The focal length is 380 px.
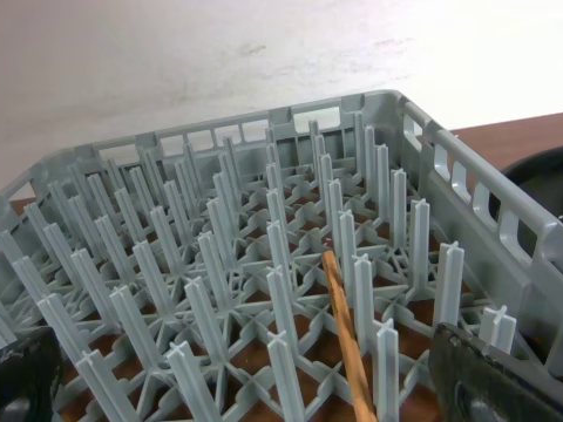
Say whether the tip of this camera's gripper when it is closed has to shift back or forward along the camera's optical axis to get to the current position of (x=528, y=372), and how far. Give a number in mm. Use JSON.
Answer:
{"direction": "back", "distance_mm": 24}

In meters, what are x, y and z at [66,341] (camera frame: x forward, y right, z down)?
(0.259, -0.154, 0.094)

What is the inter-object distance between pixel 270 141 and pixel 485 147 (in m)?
0.29

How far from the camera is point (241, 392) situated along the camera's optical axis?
0.820 ft

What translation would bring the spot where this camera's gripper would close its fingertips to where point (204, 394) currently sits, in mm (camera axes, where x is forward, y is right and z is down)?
(121, -35, 72)

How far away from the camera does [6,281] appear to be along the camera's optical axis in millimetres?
363

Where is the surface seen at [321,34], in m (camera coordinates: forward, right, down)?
(0.536, 0.055, -0.246)

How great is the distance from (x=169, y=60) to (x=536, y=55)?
1.701 feet

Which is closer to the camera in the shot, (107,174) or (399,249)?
(399,249)

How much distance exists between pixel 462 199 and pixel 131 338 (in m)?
0.28

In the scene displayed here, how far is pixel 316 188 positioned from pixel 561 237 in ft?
0.96

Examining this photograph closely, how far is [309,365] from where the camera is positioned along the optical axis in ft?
0.87

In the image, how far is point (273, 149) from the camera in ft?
1.72

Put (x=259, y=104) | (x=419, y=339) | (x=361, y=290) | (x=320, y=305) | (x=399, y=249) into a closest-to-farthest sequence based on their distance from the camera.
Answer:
(x=361, y=290) < (x=419, y=339) < (x=320, y=305) < (x=399, y=249) < (x=259, y=104)

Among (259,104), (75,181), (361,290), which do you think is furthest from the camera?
(259,104)

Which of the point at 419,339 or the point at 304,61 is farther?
the point at 304,61

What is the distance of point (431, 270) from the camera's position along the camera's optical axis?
0.33m

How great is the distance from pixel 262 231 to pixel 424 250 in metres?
0.18

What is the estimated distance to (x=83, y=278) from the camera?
0.30 m

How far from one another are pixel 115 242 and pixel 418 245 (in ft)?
0.88

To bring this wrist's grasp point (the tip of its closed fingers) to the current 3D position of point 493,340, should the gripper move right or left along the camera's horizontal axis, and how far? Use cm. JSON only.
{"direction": "right", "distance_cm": 11.0}

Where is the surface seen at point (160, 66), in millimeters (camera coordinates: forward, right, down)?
(550, -180, -215)

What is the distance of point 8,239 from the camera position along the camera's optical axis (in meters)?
0.38

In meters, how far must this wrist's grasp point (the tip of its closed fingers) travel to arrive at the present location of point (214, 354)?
0.20

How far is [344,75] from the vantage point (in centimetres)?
56.5

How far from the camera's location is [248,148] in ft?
1.73

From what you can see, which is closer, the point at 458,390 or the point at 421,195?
the point at 458,390
